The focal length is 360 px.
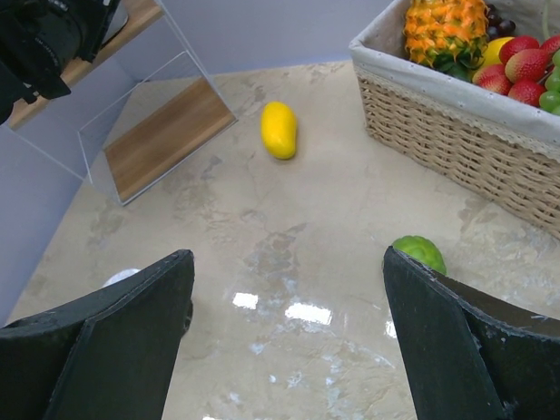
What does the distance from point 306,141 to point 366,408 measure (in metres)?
0.428

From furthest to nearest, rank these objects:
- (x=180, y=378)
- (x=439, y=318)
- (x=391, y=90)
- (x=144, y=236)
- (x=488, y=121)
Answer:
1. (x=144, y=236)
2. (x=180, y=378)
3. (x=391, y=90)
4. (x=488, y=121)
5. (x=439, y=318)

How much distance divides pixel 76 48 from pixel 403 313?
1.351 ft

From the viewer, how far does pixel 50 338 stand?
63mm

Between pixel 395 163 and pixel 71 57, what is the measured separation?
444 millimetres

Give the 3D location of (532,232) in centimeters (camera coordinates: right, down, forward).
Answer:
(31.9, 2.9, 43.7)

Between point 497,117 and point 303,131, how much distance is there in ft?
1.177

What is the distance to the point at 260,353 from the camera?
49.4 cm

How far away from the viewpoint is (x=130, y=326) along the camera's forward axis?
9.3 cm

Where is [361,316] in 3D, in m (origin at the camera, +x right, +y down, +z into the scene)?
(0.108, 0.141, 0.468)

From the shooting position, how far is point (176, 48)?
2.771ft

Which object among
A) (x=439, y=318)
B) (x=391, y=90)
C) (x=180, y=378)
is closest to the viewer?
(x=439, y=318)

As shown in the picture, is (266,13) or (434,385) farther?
(266,13)

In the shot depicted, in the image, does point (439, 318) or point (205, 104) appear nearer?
point (439, 318)

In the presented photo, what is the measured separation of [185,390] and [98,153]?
605mm

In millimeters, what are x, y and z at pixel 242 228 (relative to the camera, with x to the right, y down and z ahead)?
(-62, 31, 605)

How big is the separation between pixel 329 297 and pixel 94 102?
0.747 meters

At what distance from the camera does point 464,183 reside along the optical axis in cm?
49.0

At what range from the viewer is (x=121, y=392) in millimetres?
88

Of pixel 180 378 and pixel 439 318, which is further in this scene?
pixel 180 378

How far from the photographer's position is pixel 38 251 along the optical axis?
774 millimetres

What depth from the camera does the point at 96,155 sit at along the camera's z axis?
87.0cm

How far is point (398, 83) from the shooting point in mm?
428
